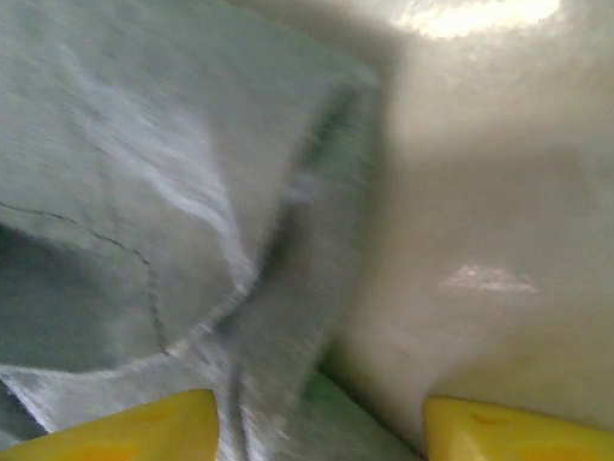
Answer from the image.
How far do you reckon the surface at (507, 294) is from the surface at (160, 449) in millimeters? -> about 54 millimeters
camera distance: the surface at (183, 294) less than the surface at (507, 294)? -> no
What is the direct line distance between the surface at (183, 294) and the surface at (262, 45) in millimeters? -> about 49 millimeters
At what distance from the camera does the surface at (262, 45) appear in millimeters? -> about 65 millimeters
